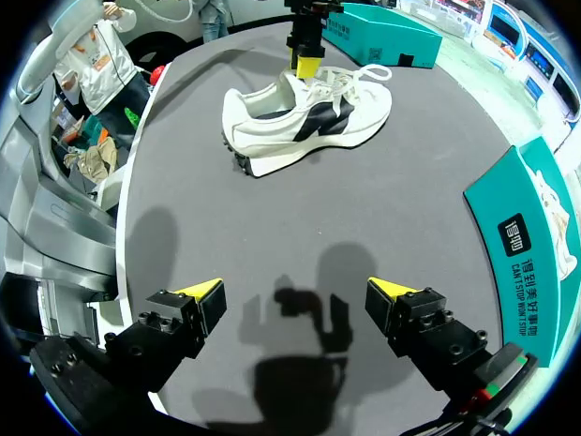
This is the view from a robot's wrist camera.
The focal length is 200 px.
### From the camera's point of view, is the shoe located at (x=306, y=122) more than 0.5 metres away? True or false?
False

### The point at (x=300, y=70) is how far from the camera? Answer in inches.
7.5 inches

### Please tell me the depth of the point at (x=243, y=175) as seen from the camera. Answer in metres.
0.295 metres

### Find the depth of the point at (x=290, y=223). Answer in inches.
10.2 inches

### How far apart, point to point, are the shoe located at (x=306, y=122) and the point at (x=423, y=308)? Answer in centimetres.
23.1 centimetres

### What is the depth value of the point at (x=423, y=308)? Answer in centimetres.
6.4 centimetres

